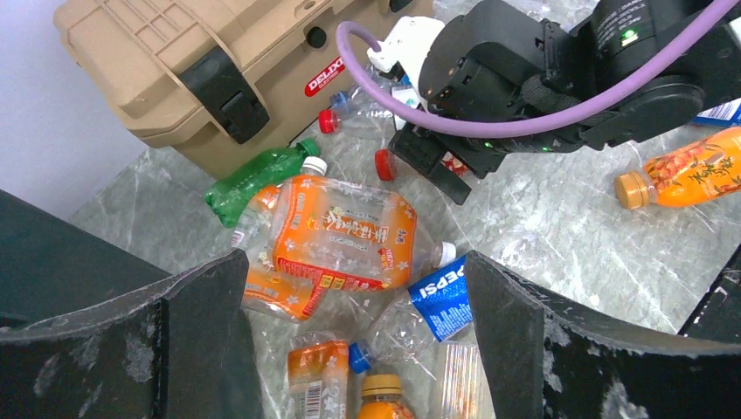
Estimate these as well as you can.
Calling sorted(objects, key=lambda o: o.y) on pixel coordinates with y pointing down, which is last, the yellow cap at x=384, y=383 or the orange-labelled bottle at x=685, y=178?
the yellow cap
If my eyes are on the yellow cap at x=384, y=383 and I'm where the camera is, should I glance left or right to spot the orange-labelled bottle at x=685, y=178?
right
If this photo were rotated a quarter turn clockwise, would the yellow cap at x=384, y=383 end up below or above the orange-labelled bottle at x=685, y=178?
above
